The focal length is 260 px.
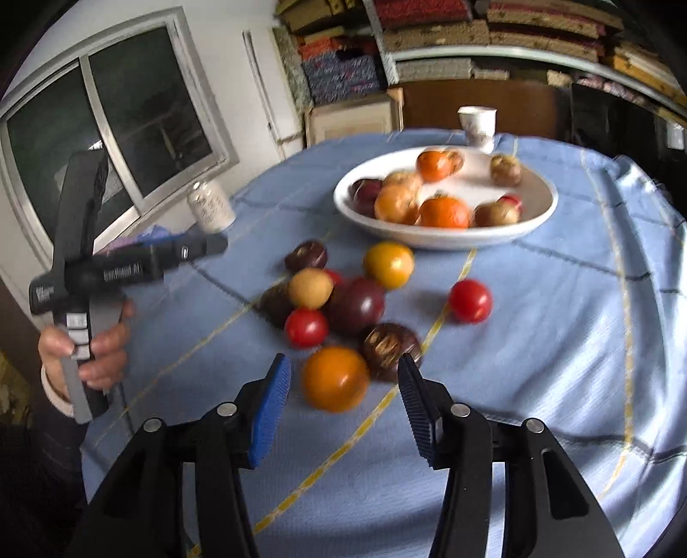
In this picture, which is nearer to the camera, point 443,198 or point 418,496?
point 418,496

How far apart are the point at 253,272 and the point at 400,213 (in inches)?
6.69

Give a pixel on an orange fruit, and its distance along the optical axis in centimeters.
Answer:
(335,379), 13.1 centimeters

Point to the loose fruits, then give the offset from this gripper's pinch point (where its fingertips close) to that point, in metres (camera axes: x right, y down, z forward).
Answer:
(344, 301), offset (-0.002, -0.031, 0.042)

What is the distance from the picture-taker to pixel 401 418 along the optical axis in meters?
0.136

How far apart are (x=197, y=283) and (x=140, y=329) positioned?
0.335ft

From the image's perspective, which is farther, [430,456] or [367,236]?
[367,236]

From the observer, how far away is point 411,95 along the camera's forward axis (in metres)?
1.047

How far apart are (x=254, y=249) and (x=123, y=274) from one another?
213 millimetres

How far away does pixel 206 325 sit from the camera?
238 mm

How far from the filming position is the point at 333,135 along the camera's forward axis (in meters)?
1.382

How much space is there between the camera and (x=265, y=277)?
27.0 centimetres

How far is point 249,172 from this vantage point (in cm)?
135.6

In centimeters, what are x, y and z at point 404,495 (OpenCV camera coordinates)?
(3.0, 10.2, 10.2)

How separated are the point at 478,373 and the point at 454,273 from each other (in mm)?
92

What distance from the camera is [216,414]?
70mm

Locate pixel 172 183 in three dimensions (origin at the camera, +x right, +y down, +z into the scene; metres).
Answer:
(-0.908, -0.572, 1.086)

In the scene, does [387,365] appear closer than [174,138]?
Yes

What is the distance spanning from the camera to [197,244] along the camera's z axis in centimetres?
16.2
